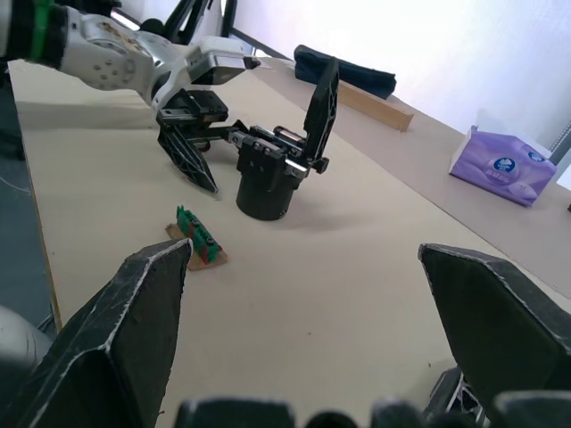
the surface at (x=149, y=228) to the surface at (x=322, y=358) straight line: 0.147 m.
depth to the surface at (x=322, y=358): 0.201 m.
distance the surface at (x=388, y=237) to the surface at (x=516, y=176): 0.280 m.
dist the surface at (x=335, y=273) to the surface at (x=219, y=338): 0.106 m.
